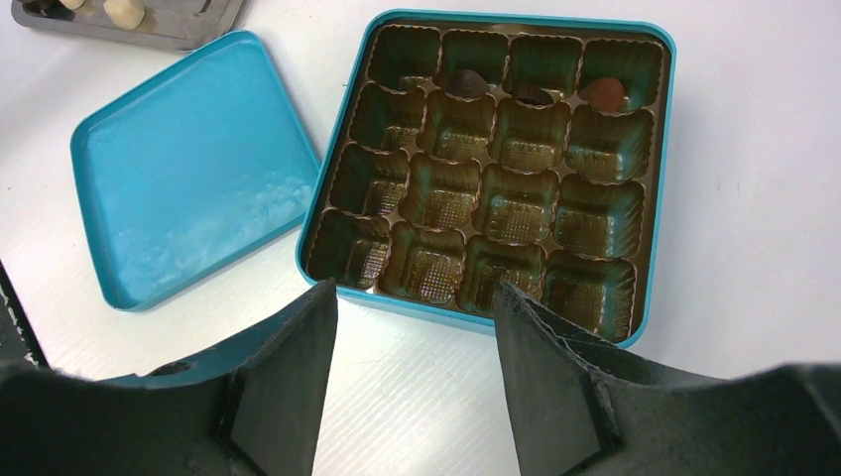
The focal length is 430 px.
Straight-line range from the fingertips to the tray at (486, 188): 13 centimeters.
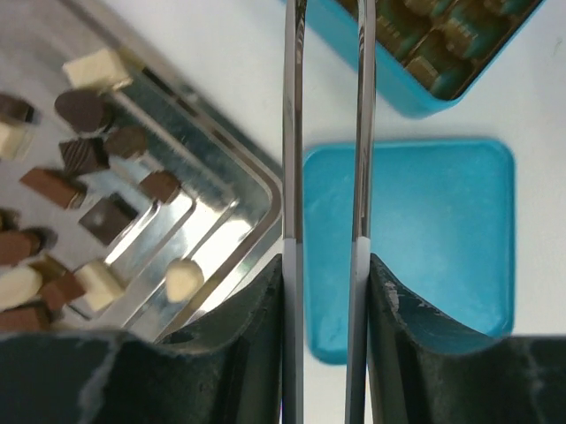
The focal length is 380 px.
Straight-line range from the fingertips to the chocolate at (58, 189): 23 centimeters.
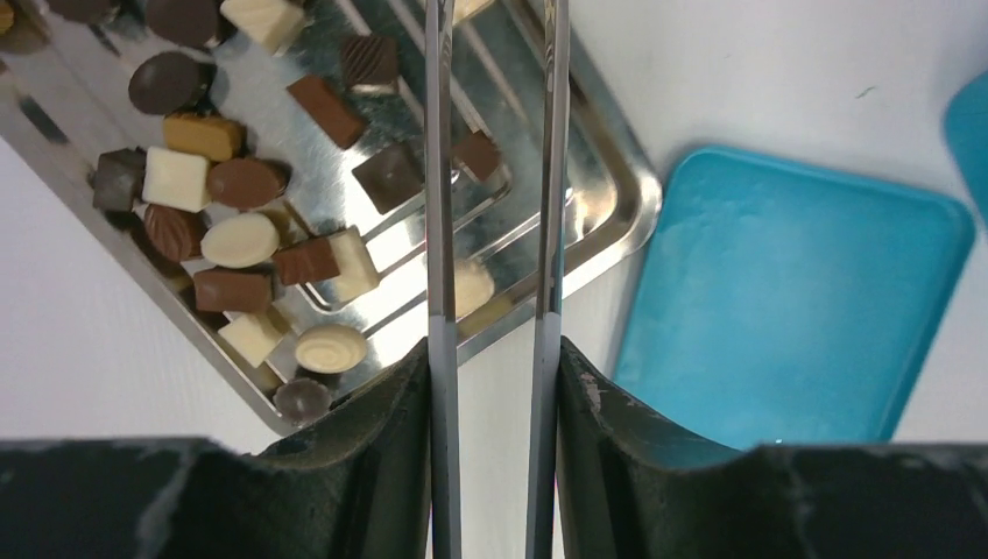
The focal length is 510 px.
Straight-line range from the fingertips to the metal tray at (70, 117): 26 centimeters.
